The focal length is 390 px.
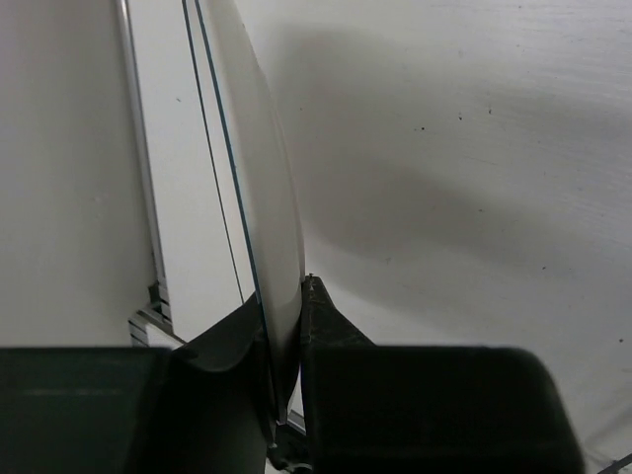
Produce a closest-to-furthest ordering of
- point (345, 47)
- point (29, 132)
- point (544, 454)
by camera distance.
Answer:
point (544, 454), point (345, 47), point (29, 132)

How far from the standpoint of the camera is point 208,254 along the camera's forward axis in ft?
1.303

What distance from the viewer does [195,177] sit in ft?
1.178

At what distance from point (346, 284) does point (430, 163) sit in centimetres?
12.1

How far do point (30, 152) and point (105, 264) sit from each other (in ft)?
0.545

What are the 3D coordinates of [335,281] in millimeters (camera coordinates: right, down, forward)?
(22, 34, 318)

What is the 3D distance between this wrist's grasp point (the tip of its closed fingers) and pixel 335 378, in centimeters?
11.0

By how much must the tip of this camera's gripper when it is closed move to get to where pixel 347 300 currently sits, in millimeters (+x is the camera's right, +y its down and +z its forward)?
(37, 33, 170)

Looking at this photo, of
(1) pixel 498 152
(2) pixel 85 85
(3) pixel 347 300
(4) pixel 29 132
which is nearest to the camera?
(1) pixel 498 152

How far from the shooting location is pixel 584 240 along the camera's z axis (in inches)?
8.15

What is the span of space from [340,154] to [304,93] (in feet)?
0.156

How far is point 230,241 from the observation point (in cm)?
36.9

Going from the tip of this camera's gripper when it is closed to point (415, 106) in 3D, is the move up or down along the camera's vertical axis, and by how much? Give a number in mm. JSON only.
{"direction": "up", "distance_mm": 96}

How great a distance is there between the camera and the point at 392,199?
10.21 inches

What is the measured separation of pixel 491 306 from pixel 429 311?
4.4 centimetres

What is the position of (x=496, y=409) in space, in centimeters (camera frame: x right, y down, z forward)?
(1.5, 1.4, 3.1)

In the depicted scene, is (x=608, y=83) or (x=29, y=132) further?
(x=29, y=132)

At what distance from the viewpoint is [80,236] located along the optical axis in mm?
438

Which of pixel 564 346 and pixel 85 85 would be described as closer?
pixel 564 346

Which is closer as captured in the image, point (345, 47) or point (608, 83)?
point (608, 83)

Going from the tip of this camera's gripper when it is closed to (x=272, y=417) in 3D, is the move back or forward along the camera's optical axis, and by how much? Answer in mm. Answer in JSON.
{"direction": "back", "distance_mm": 41}

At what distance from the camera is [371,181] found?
0.262 metres

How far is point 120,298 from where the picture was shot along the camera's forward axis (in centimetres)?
52.7

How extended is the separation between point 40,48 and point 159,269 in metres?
0.247

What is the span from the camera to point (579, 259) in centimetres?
21.2

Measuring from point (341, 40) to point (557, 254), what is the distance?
0.177m

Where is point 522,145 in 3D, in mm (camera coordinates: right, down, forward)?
(114, -50, 204)
